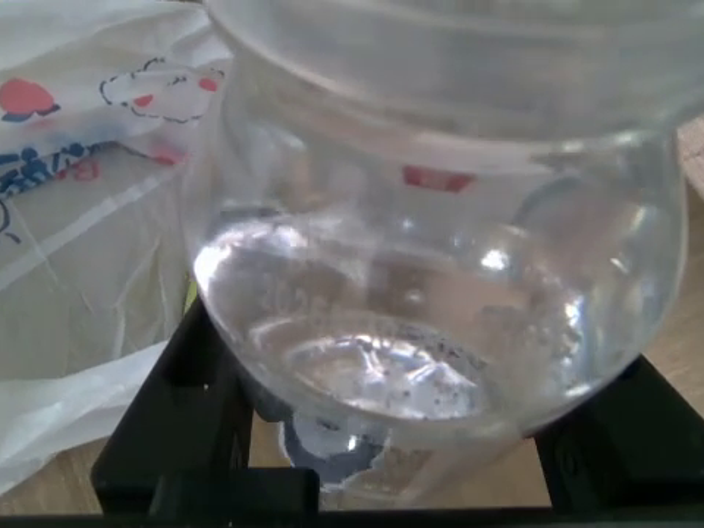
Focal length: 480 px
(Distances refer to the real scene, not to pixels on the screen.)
> Report the point-to-point distance between the spot at pixel (x=65, y=153) and the spot at pixel (x=113, y=153).
The distance of the spot at pixel (x=65, y=153) from the spot at pixel (x=113, y=153) is about 1.3 inches.
> So how far is the spot at pixel (x=19, y=376) from the bag at (x=30, y=250)?
Going straight from the spot at pixel (x=19, y=376) to the bag at (x=30, y=250) covers 2.8 inches.
> Guess how far the spot at pixel (x=65, y=153) is from the lens.
Looking through the camera, the spot at pixel (x=65, y=153) is about 11.4 inches away.
> Could you estimate how far the bag at (x=30, y=250) is from the camera?
Looking through the camera, the bag at (x=30, y=250) is about 10.1 inches away.
> What's the range from the camera to the spot at pixel (x=55, y=289)?
The depth of the spot at pixel (x=55, y=289) is 10.0 inches.
> Which is closest to the camera between the spot at pixel (x=113, y=153) and the spot at pixel (x=81, y=426)?
The nearer to the camera, of the spot at pixel (x=113, y=153) and the spot at pixel (x=81, y=426), is the spot at pixel (x=81, y=426).
> Quick check: how far is the spot at pixel (x=150, y=57) from the spot at pixel (x=81, y=426)?
The distance separating the spot at pixel (x=150, y=57) and the spot at pixel (x=81, y=426) is roughly 8.5 inches.
> Tell me by how much the spot at pixel (x=126, y=273) is farther from the camera than the spot at pixel (x=19, y=376).
Relative to the camera, the spot at pixel (x=126, y=273) is deeper than the spot at pixel (x=19, y=376) by 2.2 inches.
